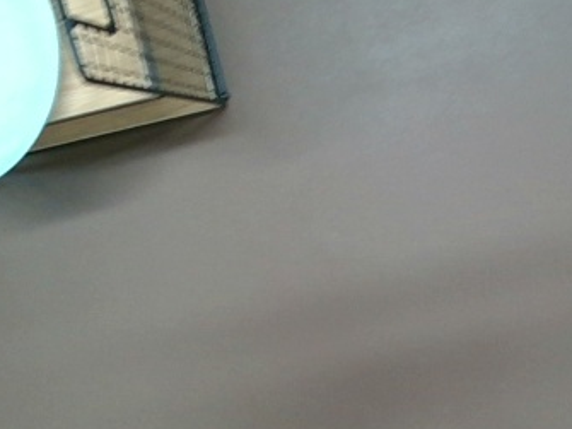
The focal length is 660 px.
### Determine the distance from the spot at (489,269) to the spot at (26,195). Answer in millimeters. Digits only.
424

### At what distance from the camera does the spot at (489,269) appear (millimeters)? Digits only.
568

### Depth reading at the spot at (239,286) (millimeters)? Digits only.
616

